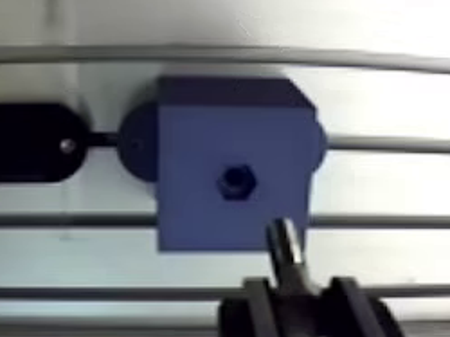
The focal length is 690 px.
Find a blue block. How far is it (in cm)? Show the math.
Location: (238, 128)
Opposite edges: (157, 164), (317, 164)
Size in the image = 317 - 157 = 160 px
Physical size ≈ 7.6 cm
Depth = focal length · physical size / size in the image = 690 · 7.6 / 160 = 32.8 cm
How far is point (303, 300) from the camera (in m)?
0.17
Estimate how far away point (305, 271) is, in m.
0.19
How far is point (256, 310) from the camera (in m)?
0.16
